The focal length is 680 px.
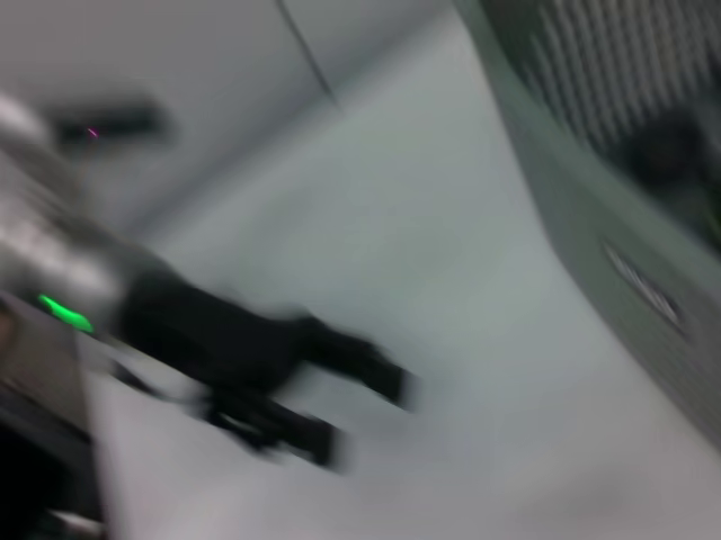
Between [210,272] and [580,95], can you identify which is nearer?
[580,95]

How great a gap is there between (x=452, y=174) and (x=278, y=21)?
0.836ft

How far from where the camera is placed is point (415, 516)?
0.400 meters

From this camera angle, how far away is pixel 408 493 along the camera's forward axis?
412 millimetres

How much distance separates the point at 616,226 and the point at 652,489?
154mm

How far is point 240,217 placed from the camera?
675 millimetres

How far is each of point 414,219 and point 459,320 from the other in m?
0.117

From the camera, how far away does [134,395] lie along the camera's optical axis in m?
0.580

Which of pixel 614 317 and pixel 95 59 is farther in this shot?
pixel 95 59

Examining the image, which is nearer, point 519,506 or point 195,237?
point 519,506

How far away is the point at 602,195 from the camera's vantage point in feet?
0.871

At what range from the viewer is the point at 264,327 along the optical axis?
0.365 m

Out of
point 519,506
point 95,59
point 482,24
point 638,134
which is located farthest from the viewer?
point 95,59

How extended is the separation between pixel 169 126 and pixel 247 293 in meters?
0.212

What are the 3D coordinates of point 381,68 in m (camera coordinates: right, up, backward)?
(0.015, 0.224, -0.748)

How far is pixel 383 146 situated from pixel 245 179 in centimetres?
16.5

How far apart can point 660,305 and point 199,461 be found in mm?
346

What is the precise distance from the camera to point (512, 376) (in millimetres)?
430

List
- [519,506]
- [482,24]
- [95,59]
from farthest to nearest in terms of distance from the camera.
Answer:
[95,59] → [519,506] → [482,24]

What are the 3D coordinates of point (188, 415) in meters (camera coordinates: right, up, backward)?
(-0.140, -0.112, -0.536)

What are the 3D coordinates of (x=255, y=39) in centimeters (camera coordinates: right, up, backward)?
(-11.2, 23.2, -68.3)

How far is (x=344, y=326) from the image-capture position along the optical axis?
1.709 ft

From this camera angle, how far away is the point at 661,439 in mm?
367
